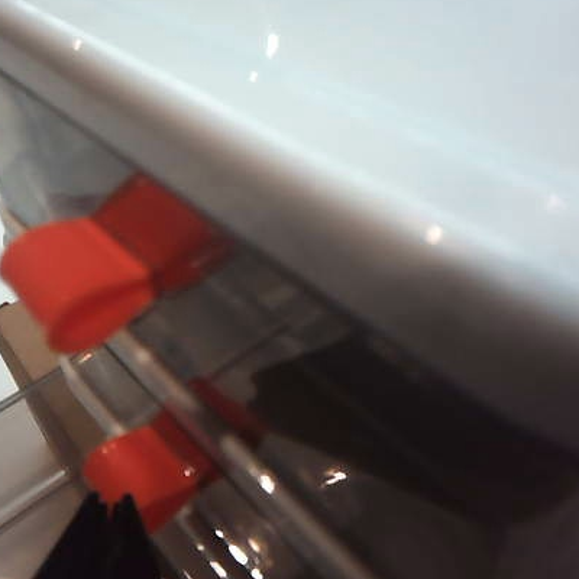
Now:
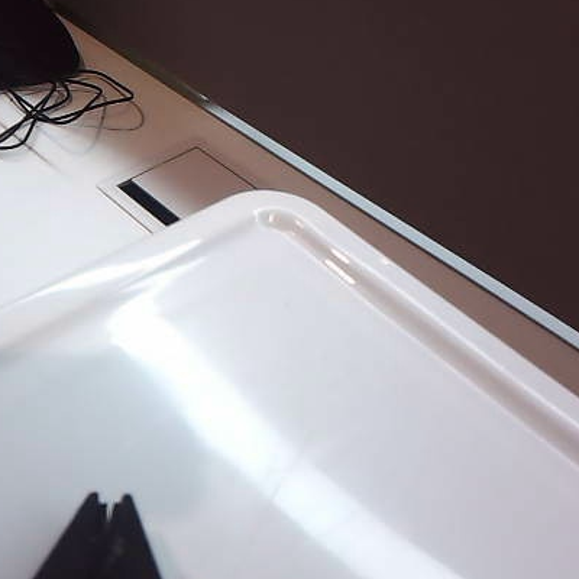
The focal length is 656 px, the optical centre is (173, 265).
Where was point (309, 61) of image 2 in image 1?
out of view
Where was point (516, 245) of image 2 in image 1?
out of view
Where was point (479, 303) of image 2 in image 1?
out of view
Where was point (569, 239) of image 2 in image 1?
out of view
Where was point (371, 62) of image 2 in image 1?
out of view
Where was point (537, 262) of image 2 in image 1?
out of view
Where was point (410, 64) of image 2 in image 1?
out of view
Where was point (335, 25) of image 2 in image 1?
out of view
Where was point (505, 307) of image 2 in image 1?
out of view
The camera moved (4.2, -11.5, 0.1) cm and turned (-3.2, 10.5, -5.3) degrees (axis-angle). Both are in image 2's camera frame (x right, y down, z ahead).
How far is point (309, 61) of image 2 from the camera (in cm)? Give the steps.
In image 1: out of view, so can't triangulate
Estimated depth ~ 51.1 cm
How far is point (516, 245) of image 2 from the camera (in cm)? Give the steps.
In image 1: out of view, so can't triangulate
Estimated depth ~ 44.8 cm
